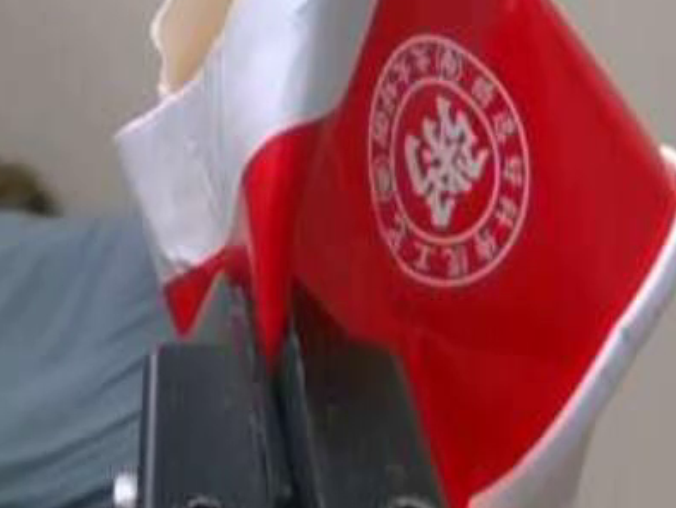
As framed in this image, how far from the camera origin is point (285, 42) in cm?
12.2

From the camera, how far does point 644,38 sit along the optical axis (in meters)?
0.857

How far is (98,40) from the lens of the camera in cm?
134.9

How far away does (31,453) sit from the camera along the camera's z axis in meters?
1.064

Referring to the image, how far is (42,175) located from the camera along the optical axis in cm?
146.6

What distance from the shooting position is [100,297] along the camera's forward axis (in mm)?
1149

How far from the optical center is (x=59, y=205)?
4.731ft

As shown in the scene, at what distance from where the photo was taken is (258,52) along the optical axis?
125mm

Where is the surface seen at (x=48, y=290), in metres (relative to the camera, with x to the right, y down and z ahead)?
(-0.423, 0.039, 1.171)

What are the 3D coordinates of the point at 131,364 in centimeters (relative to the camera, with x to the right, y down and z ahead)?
(-28.3, 11.3, 110.7)

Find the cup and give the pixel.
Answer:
[460,211]
